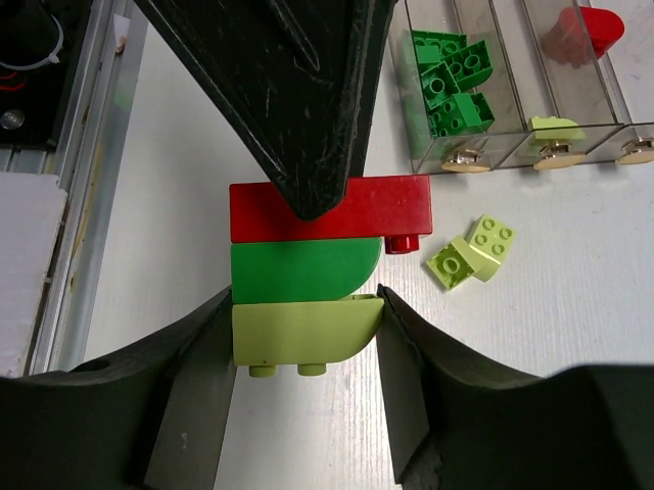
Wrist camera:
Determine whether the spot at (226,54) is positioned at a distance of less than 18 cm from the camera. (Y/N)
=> Y
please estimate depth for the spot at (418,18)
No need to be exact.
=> 42 cm
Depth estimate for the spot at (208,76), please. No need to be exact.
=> 9 cm
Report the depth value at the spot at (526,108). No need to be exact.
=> 40 cm
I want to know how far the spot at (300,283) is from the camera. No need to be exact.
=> 12 cm
